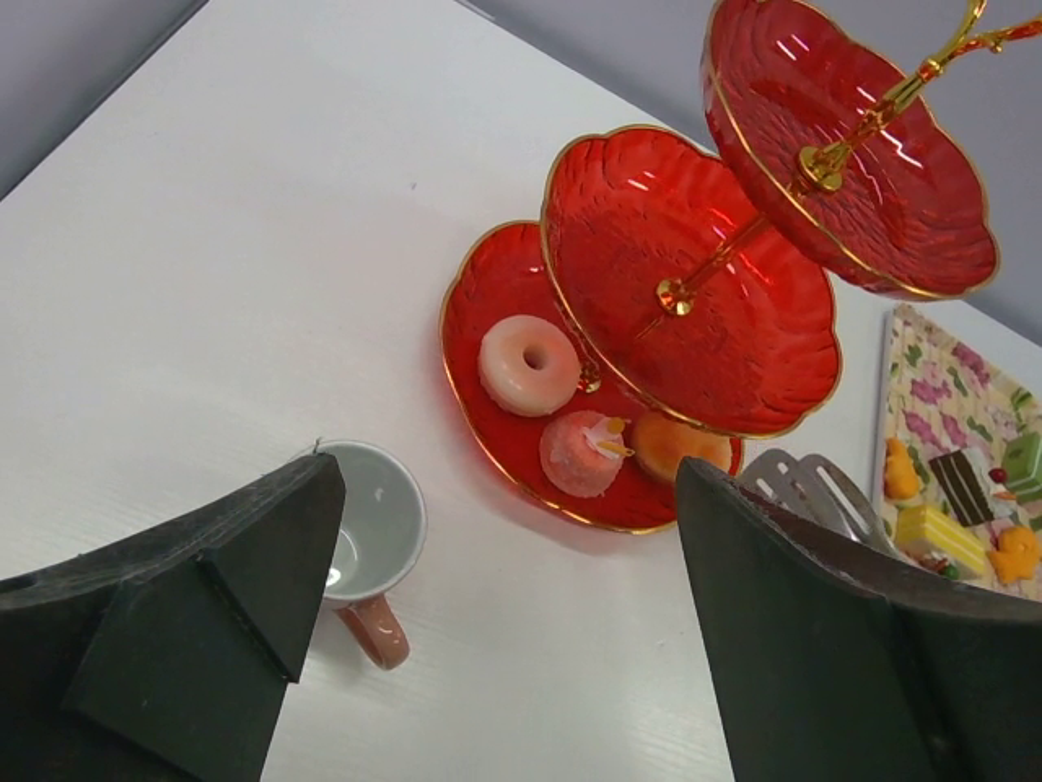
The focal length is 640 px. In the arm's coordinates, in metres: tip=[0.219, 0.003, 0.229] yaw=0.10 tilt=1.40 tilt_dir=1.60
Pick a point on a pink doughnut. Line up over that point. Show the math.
Pink doughnut: at (529, 367)
Where the gripper would land: (383, 582)
Offset right in the image ~ 0.087 m
Offset up in the image ~ 0.153 m
Image right, in the arm's axes = (cos(yaw), sin(yaw)) = (cos(0.10), sin(0.10)) = (0.995, 0.100)
Image up, in the arm's axes = (-sin(yaw), cos(yaw)) = (-0.100, 0.995)
Move = offset right * image right + offset up * image up = 0.087 * (0.995, 0.100) + 0.153 * (-0.100, 0.995) = (0.071, 0.161) m
New position = tip + move = (0.219, 0.003) + (0.071, 0.161) = (0.290, 0.164) m
Distance to move = sqrt(0.071**2 + 0.161**2) = 0.176 m
Lined up before moving (within 0.02 m)? 0.176 >= 0.02, so no
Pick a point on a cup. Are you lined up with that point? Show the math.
Cup: at (381, 536)
Where the gripper would land: (383, 582)
Offset right in the image ~ 0.002 m
Offset up in the image ~ 0.026 m
Image right, in the arm's axes = (cos(yaw), sin(yaw)) = (cos(0.10), sin(0.10)) = (0.995, 0.100)
Image up, in the arm's axes = (-sin(yaw), cos(yaw)) = (-0.100, 0.995)
Move = offset right * image right + offset up * image up = 0.002 * (0.995, 0.100) + 0.026 * (-0.100, 0.995) = (-0.001, 0.026) m
New position = tip + move = (0.219, 0.003) + (-0.001, 0.026) = (0.218, 0.029) m
Distance to move = sqrt((-0.001)**2 + 0.026**2) = 0.026 m
Lined up (within 0.02 m)? 0.026 >= 0.02, so no
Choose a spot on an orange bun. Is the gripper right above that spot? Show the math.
Orange bun: at (663, 440)
Where the gripper would land: (383, 582)
Offset right in the image ~ 0.182 m
Offset up in the image ~ 0.119 m
Image right, in the arm's axes = (cos(yaw), sin(yaw)) = (cos(0.10), sin(0.10)) = (0.995, 0.100)
Image up, in the arm's axes = (-sin(yaw), cos(yaw)) = (-0.100, 0.995)
Move = offset right * image right + offset up * image up = 0.182 * (0.995, 0.100) + 0.119 * (-0.100, 0.995) = (0.169, 0.137) m
New position = tip + move = (0.219, 0.003) + (0.169, 0.137) = (0.388, 0.140) m
Distance to move = sqrt(0.169**2 + 0.137**2) = 0.218 m
Lined up (within 0.02 m)? 0.218 >= 0.02, so no
